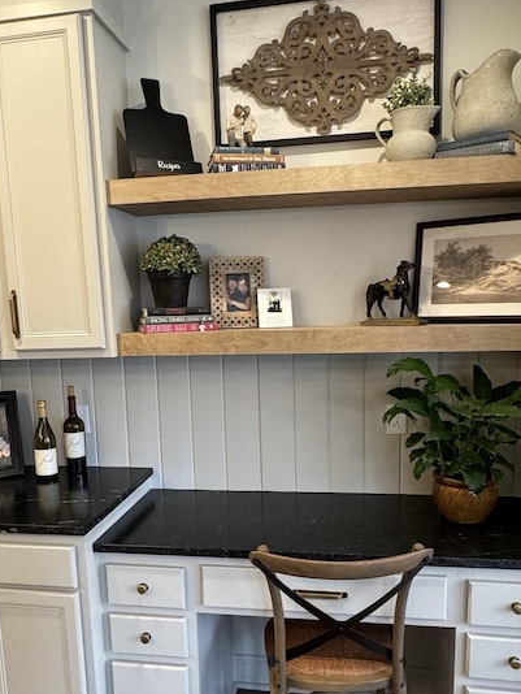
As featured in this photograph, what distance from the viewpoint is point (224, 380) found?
7.58ft

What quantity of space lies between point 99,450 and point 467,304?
1460mm

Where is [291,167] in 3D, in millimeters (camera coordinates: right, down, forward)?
(107, -625, 2235)

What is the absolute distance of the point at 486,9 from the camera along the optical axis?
2.11 meters

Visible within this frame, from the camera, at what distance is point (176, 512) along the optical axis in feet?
6.93

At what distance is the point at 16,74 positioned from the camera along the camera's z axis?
2.00 meters

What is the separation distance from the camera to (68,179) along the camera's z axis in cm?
200

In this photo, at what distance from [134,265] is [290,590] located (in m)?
1.28

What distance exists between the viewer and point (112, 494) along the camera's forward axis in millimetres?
2065

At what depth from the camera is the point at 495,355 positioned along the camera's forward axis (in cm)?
216

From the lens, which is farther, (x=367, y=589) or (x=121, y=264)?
(x=121, y=264)

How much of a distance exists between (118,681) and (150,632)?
210 millimetres

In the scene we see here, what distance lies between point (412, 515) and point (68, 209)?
151 centimetres

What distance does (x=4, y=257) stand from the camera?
2.06m

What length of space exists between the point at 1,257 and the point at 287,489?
4.27ft

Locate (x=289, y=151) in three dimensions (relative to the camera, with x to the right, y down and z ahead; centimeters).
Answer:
(10, -67, 222)

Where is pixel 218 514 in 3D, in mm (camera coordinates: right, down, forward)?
(-145, 582, 2088)

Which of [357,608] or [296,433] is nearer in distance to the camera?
[357,608]

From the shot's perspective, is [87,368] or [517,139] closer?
[517,139]

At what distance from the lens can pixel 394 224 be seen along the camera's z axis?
2.19 metres

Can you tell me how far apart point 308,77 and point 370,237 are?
577mm
